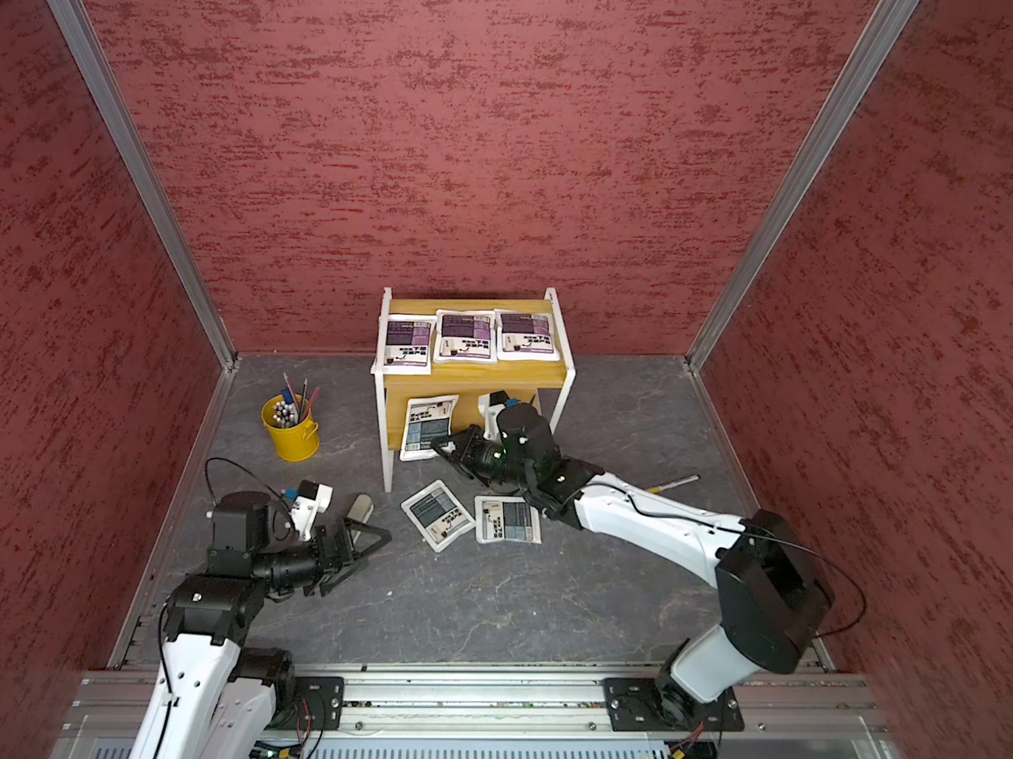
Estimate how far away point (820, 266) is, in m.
0.872
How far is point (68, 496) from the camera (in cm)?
73.8
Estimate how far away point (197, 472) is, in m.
1.043
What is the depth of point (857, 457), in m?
0.798
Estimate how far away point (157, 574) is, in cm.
91.9
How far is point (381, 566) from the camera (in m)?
0.895
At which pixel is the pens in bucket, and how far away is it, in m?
(285, 412), 0.903 m
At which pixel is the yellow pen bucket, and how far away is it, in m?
(300, 442), 0.997 m
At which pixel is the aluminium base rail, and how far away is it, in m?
(379, 705), 0.766 m
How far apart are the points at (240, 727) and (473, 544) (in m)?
0.469
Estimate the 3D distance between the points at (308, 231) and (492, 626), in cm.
83.1
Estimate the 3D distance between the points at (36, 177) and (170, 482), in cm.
59.7
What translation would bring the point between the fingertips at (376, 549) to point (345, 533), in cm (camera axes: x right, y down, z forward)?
-3.0, -4.4, -7.7
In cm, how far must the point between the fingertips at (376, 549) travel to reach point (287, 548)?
13.0
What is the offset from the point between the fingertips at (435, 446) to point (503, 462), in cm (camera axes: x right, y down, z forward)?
10.1, 1.4, -10.8
